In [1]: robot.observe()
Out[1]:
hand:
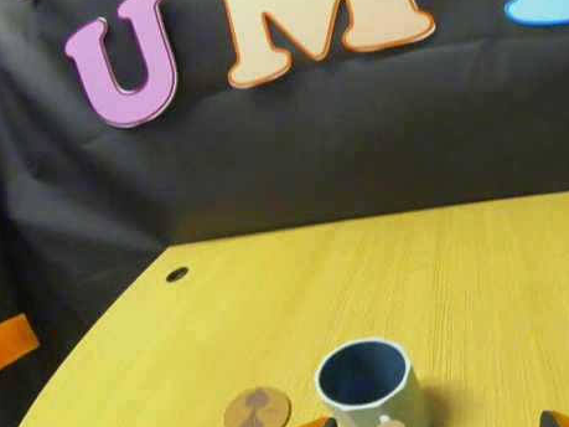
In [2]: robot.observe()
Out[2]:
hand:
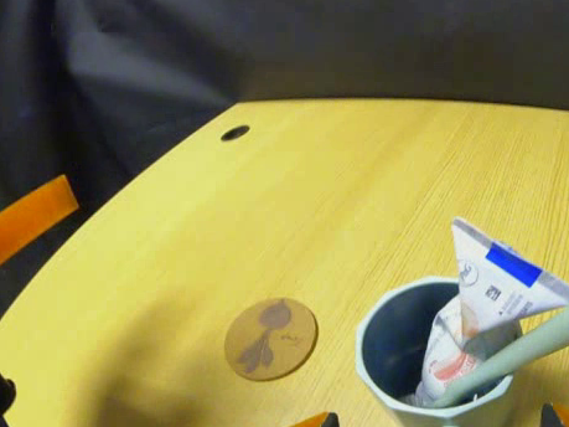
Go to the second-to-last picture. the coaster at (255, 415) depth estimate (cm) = 38.7
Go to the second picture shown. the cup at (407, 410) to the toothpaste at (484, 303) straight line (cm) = 5.9
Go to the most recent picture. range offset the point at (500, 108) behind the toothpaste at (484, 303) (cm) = 39.1
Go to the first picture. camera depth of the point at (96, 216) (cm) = 93.4
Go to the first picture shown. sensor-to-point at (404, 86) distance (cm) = 63.2
